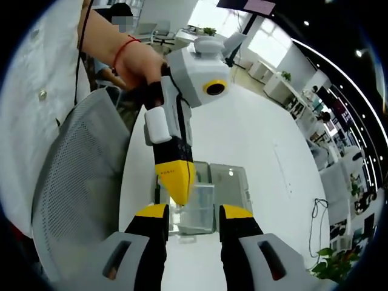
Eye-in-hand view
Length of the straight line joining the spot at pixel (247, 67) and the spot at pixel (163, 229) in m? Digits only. 5.464
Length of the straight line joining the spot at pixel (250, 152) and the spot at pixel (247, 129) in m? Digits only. 0.116
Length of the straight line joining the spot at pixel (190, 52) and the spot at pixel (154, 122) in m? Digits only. 0.088
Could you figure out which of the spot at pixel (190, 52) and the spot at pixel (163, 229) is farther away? spot at pixel (190, 52)
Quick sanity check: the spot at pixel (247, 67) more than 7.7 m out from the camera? no
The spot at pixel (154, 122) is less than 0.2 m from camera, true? yes
